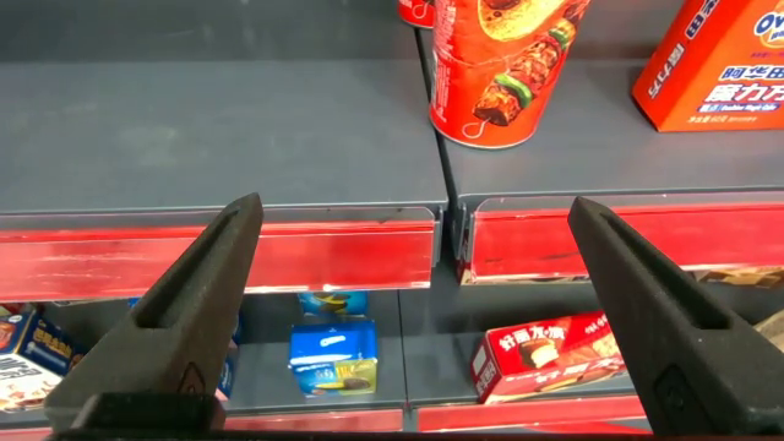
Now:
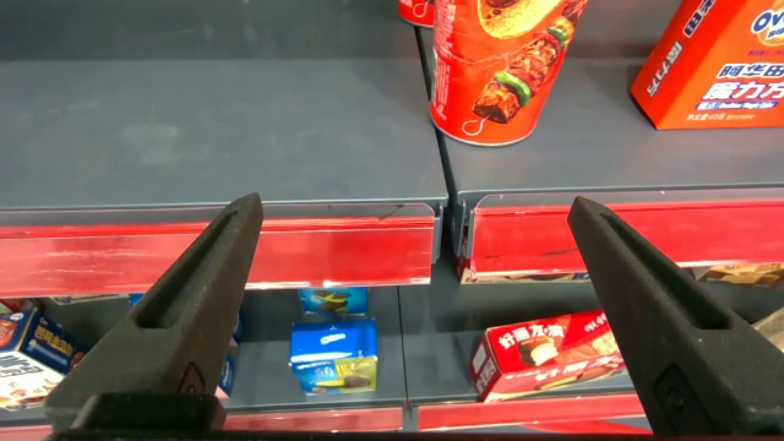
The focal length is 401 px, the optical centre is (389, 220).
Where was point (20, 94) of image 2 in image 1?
[17, 97]
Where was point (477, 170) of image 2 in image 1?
[477, 173]
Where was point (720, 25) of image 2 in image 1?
[723, 26]
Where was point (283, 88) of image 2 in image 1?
[282, 90]
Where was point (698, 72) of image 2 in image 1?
[700, 75]
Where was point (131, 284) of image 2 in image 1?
[129, 288]
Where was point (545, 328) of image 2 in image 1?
[546, 330]
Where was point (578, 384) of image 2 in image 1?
[579, 385]
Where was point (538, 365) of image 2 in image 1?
[538, 367]
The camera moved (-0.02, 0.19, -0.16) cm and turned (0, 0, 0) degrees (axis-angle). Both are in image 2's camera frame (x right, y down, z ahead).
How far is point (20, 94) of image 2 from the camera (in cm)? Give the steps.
Match in image 1: (17, 97)
Lens distortion: small
Without the rotation = (17, 97) rotated by (0, 0, 0) degrees = (17, 97)
Shift in x = 17 − 20 = -3 px, too small to triangulate
Depth by eye ≈ 25.5 cm
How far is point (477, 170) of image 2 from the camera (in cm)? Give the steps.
Match in image 1: (477, 173)
Lens distortion: small
Without the rotation = (477, 173) rotated by (0, 0, 0) degrees = (477, 173)
Shift in y = 173 − 170 = 3 px, too small to triangulate
Depth by eye ≈ 21.7 cm
